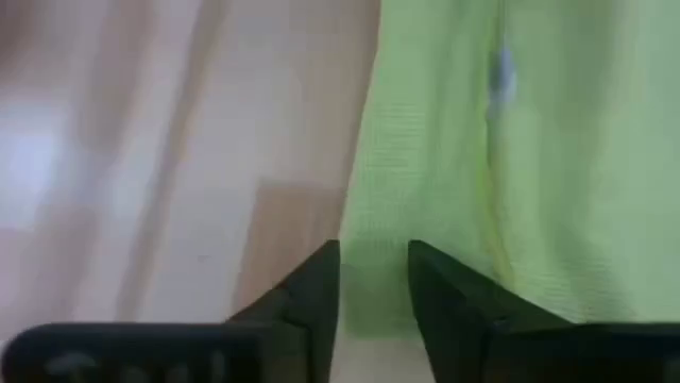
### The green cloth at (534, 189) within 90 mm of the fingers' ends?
Yes.

